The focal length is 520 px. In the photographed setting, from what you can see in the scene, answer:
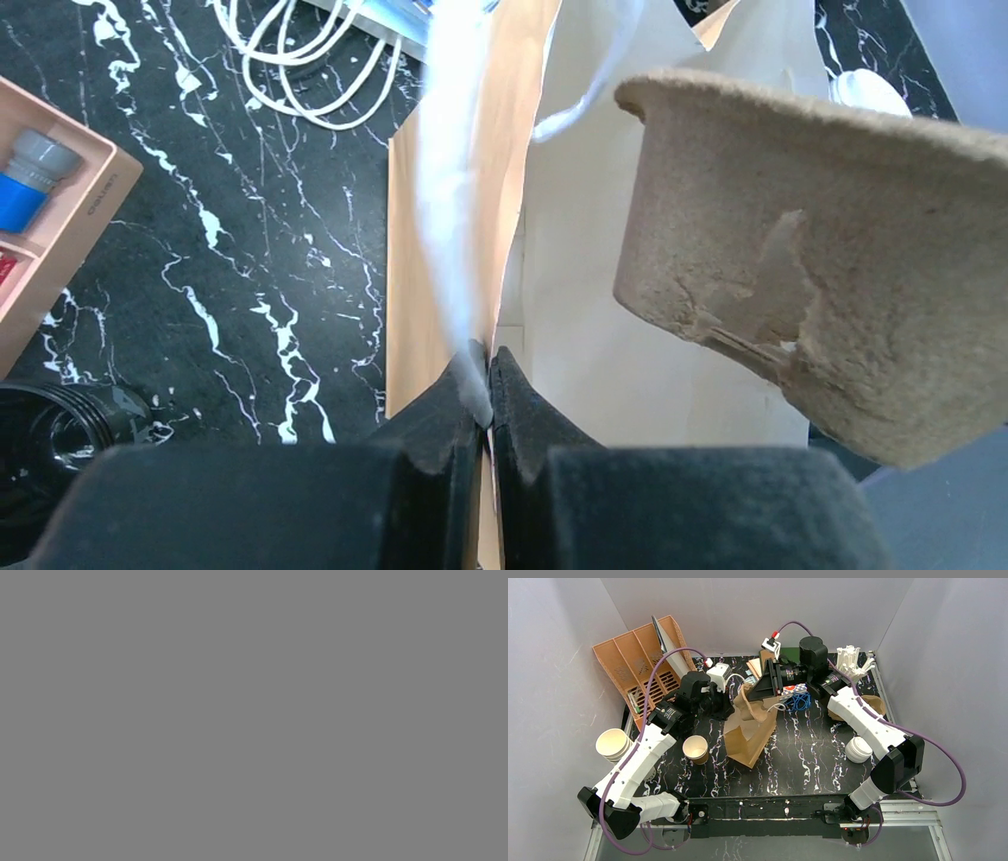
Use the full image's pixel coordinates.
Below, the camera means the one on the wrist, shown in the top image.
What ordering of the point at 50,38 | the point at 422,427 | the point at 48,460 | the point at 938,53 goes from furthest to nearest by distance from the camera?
1. the point at 938,53
2. the point at 50,38
3. the point at 48,460
4. the point at 422,427

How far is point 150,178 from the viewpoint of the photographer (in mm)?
364

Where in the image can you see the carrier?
(822,262)

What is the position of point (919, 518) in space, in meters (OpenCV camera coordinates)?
(0.433, 0.233, 0.518)

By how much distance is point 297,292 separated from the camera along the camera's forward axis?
0.384 meters

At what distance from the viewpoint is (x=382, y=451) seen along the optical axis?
0.035 m

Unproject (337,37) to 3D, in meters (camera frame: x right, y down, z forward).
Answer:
(-0.116, -0.187, 0.377)

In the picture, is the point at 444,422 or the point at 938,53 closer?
the point at 444,422

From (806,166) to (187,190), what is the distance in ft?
1.324

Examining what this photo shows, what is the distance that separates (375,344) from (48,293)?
0.214 metres

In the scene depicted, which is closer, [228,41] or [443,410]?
[443,410]

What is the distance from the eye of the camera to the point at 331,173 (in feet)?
1.297

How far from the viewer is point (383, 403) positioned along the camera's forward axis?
15.54 inches

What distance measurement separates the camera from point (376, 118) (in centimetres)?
40.6

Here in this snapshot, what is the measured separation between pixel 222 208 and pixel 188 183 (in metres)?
0.029

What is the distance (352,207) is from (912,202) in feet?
1.235

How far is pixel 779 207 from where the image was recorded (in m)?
0.077

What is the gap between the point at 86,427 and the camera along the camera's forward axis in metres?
0.250
